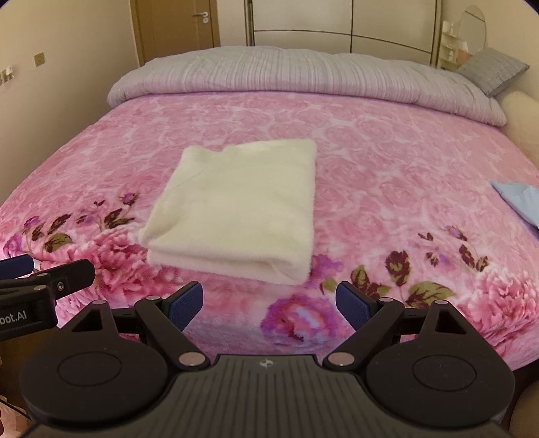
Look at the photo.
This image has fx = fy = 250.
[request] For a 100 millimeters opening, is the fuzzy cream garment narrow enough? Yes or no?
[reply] no
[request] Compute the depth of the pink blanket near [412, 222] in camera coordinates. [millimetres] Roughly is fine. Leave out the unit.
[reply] 372
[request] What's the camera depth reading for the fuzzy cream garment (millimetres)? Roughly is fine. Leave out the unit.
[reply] 302
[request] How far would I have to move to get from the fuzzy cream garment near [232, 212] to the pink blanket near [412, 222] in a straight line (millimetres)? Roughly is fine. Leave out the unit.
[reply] 294
